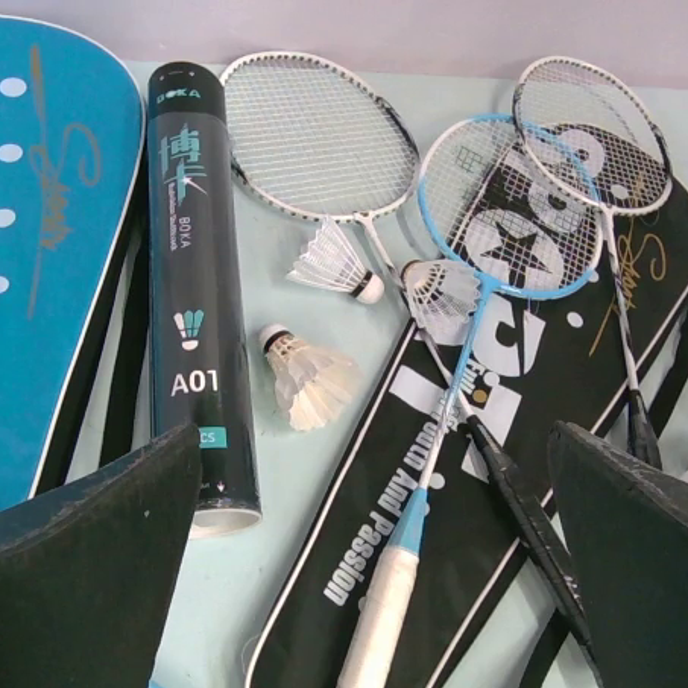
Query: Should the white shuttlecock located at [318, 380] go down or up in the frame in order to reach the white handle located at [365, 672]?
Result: down
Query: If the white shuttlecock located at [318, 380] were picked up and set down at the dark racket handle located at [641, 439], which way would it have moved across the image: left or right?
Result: right
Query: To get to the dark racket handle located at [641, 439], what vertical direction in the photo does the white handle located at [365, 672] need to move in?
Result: up
